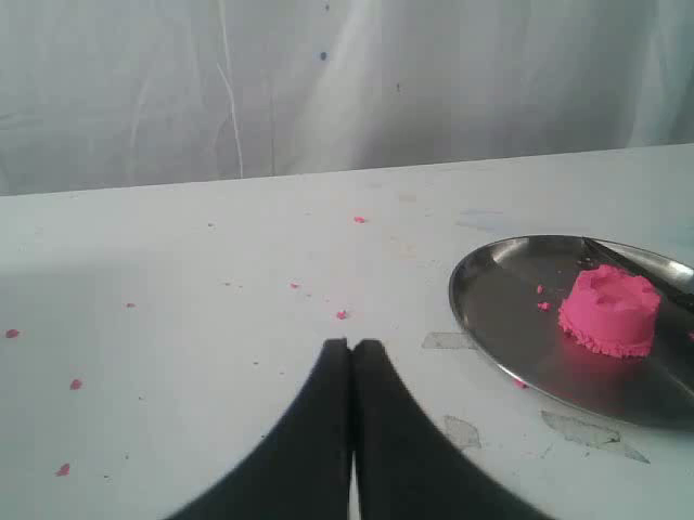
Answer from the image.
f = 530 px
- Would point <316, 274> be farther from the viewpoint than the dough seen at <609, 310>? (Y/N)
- Y
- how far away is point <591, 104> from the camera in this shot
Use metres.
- Roughly 0.885 m from the viewpoint.
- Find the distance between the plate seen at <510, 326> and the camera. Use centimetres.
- Its depth is about 41.6 cm.
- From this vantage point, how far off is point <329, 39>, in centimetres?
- It's about 72.3 cm away.
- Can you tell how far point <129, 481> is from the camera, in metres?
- Depth: 0.279 m.
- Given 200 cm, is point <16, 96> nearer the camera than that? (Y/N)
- Y
